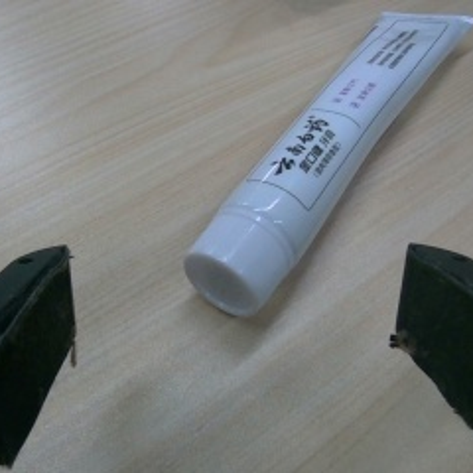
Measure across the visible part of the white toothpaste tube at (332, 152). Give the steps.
Actual size ≈ 2.7 cm
Edge pixels: (294, 124), (356, 170)
Size in pixels = √((356 − 294)² + (170 − 124)²) = 77 px
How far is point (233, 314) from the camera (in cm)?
13.1
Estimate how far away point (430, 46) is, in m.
0.189
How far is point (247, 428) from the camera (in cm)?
11.8
